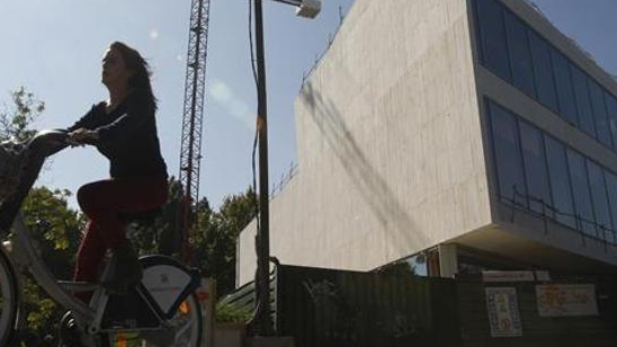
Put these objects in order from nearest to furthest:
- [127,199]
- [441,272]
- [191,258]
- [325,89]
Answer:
[127,199]
[441,272]
[325,89]
[191,258]

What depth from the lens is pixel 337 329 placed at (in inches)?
534

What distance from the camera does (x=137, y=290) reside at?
3.42m

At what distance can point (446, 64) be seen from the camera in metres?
18.3

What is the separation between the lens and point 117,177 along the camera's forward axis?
10.7 ft

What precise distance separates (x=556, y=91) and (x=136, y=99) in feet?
72.4

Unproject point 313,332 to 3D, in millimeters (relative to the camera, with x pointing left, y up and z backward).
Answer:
(-96, -3581, -13274)

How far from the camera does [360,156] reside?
23970 millimetres

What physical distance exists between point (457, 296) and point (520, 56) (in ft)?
30.7

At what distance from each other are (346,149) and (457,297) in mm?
11116

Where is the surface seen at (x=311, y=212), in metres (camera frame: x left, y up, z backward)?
(-0.11, -1.96, -29.73)

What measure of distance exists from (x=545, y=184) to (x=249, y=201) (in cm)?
3538

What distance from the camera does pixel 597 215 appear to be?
22.2 meters

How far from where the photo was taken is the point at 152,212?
3.47m

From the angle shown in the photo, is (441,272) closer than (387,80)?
Yes

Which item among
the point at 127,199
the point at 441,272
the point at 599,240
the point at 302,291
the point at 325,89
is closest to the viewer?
the point at 127,199

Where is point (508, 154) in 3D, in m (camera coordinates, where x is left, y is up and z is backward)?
(-5.93, 0.58, -17.58)

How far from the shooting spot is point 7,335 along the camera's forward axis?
2.90 m

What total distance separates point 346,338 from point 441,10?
10963 mm

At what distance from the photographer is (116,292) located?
325 cm

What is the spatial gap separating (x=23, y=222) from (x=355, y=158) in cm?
2184

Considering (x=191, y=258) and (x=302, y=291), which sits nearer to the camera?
(x=302, y=291)
